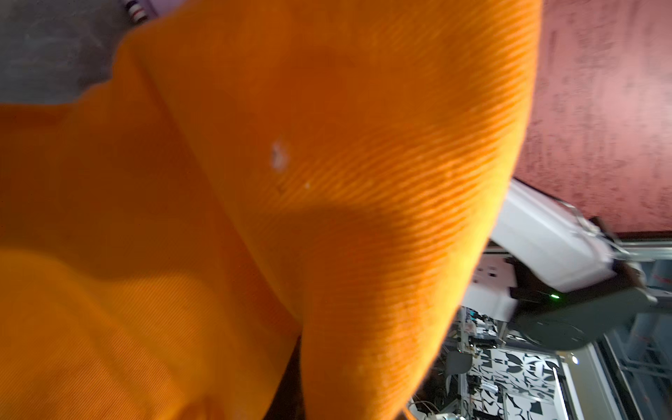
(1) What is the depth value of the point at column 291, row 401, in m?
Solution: 0.067 m.
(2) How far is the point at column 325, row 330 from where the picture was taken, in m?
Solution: 0.066 m.
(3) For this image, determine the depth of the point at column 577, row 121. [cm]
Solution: 45.0 cm.
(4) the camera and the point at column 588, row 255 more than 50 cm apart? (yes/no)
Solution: No.
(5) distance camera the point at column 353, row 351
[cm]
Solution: 6.1 cm.
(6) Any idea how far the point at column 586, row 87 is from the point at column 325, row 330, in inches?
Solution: 24.8 in.
